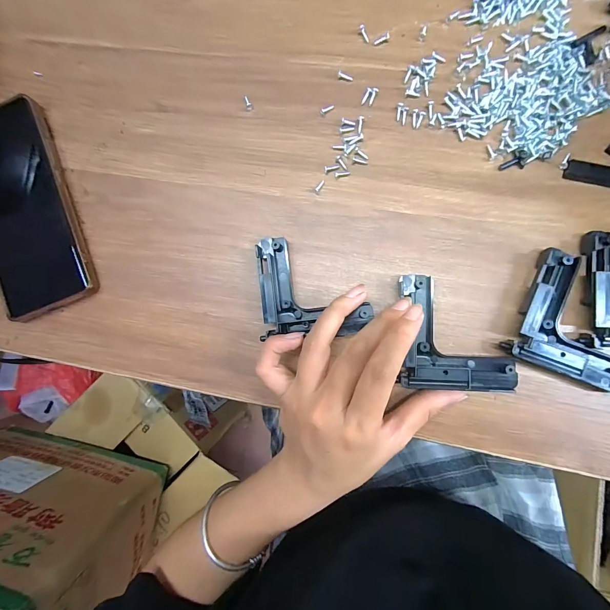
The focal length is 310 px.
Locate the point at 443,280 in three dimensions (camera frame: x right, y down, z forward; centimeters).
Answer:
(9.6, -1.7, 21.4)

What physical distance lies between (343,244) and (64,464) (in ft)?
2.22

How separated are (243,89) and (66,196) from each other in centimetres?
16.2

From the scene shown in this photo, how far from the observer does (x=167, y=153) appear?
239 millimetres

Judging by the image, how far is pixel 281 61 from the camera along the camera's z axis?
0.758ft

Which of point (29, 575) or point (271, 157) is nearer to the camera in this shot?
point (271, 157)

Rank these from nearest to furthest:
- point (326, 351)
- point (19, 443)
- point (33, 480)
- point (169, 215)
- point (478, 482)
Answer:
point (326, 351) < point (169, 215) < point (478, 482) < point (33, 480) < point (19, 443)

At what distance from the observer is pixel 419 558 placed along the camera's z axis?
203 millimetres

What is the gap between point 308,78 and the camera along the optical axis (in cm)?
22.9

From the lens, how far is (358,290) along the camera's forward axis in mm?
192

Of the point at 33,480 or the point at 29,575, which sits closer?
the point at 29,575

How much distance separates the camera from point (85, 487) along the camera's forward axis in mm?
517

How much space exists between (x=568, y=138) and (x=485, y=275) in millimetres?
103

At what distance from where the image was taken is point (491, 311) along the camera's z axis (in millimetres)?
210

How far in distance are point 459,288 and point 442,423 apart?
0.305 ft

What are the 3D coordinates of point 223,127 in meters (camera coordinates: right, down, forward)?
(-0.061, -0.134, 0.234)

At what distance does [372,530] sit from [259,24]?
38.3cm

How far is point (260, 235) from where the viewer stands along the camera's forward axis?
22.9 cm

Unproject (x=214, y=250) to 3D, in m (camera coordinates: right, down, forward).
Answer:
(-0.069, -0.041, 0.234)

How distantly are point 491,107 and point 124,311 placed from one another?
0.995 ft

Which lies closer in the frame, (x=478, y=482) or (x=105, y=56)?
(x=105, y=56)

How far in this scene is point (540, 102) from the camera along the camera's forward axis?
8.10 inches

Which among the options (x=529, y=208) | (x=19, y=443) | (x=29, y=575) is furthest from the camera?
(x=19, y=443)
